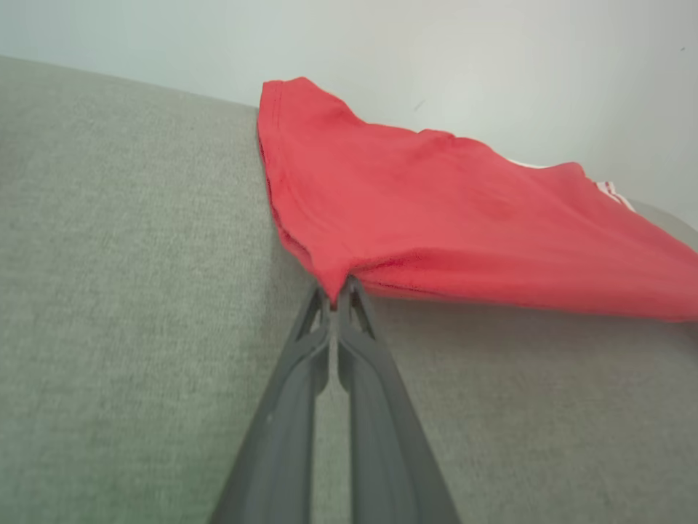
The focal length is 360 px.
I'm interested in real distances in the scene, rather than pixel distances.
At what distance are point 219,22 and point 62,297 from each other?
1.361 ft

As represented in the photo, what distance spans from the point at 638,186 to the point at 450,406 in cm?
82.5

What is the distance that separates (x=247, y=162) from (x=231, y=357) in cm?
14.8

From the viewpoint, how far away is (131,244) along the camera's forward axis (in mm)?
154

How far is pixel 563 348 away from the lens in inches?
8.12

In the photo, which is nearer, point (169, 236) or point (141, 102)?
point (169, 236)

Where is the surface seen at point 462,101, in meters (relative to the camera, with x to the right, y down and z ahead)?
(0.172, -0.242, 0.542)

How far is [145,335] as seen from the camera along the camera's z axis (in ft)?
0.421

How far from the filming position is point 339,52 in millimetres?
461

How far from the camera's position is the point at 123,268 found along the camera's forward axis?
0.474 ft

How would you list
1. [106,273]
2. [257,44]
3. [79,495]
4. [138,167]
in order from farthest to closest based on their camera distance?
[257,44], [138,167], [106,273], [79,495]

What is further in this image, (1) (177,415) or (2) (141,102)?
(2) (141,102)

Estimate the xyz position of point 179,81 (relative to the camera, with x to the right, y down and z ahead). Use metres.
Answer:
(-0.217, -0.233, 0.441)

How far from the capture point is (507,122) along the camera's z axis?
58.0 centimetres

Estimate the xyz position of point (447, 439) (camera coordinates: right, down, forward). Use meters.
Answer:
(0.041, 0.074, 0.143)

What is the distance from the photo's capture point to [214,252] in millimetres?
167

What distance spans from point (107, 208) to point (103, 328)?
70mm

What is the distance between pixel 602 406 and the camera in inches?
7.36

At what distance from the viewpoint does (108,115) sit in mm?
227

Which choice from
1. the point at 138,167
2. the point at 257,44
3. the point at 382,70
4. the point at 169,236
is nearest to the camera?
the point at 169,236

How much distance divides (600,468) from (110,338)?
0.223 metres

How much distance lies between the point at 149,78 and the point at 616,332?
552mm

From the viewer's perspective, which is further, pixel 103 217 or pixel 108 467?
pixel 103 217
